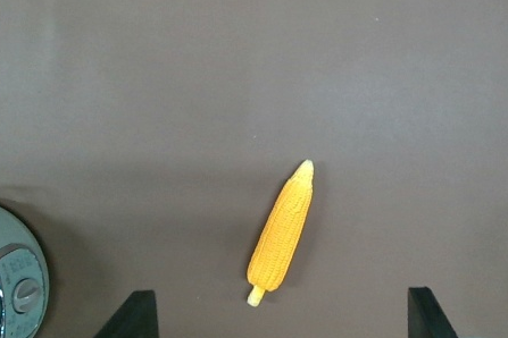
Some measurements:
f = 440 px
Question: What's the depth to the corn?
A. 0.577 m
B. 0.287 m
C. 2.343 m
D. 1.163 m
Answer: A

Question: Left or right of the claw is the corn?
A. left
B. right
Answer: A

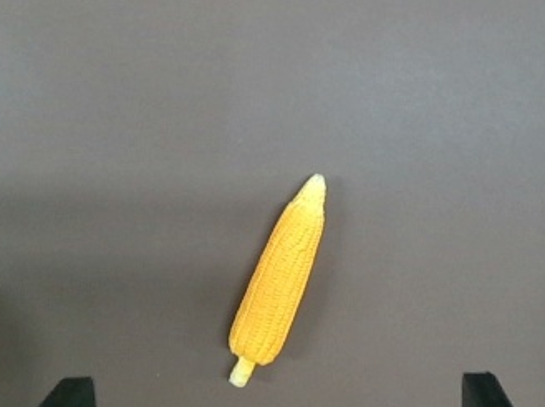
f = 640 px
Question: What's the depth to the corn?
A. 3.702 m
B. 1.075 m
C. 1.995 m
D. 0.579 m
Answer: D

Question: Left or right of the claw is the corn?
A. right
B. left
Answer: B

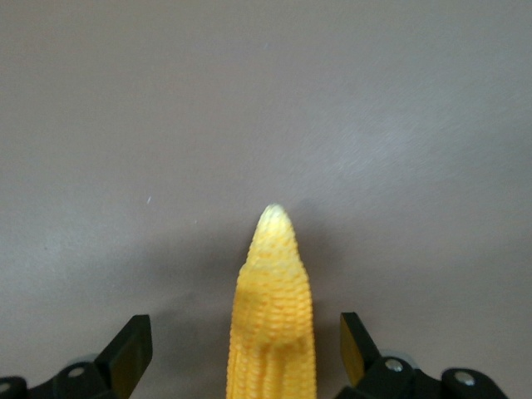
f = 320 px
Question: What's the depth to the corn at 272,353?
A. 0.103 m
B. 0.156 m
Answer: B

Question: Left or right of the claw is the corn?
A. left
B. right
Answer: B

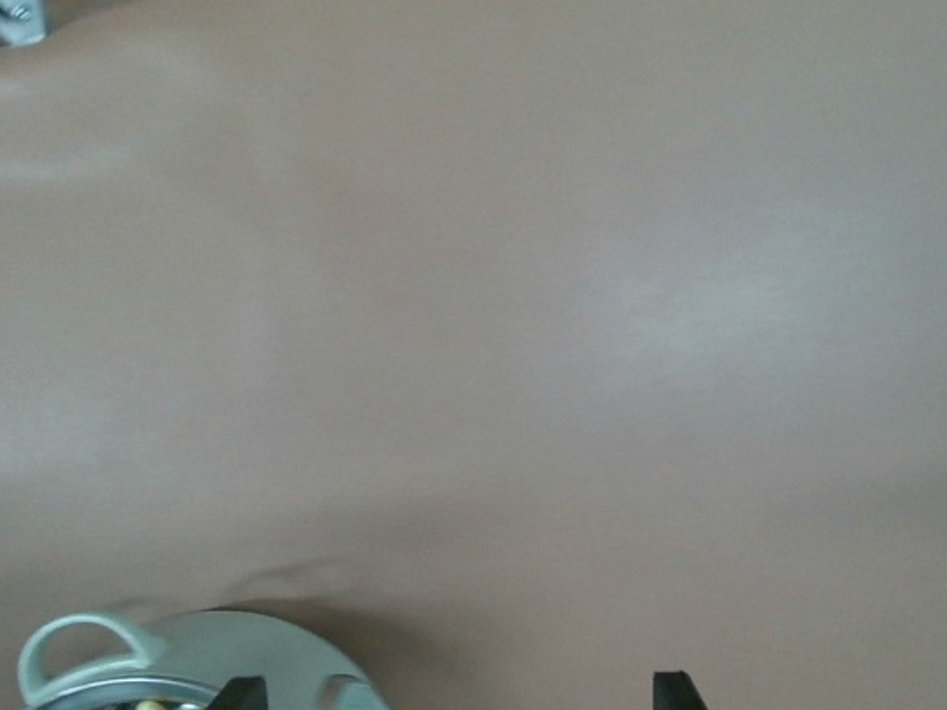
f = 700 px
Question: What's the depth to the grey loop handle at 36,685?
A. 0.187 m
B. 1.549 m
C. 0.378 m
D. 0.766 m
Answer: C

Question: Left or right of the claw is the grey loop handle at 36,685?
A. left
B. right
Answer: A

